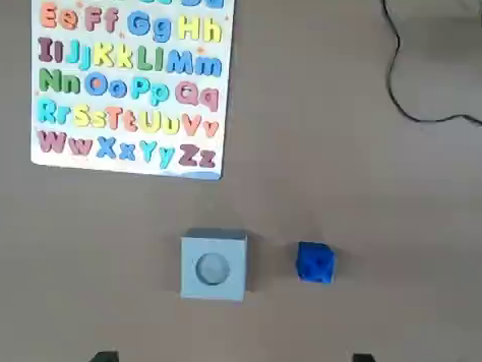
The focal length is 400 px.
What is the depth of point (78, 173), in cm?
62.3
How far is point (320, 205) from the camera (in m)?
0.63
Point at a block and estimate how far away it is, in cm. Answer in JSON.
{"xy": [214, 270], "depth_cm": 57.9}
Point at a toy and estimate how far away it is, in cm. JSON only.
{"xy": [314, 262], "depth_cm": 56.3}
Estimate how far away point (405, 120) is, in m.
0.60
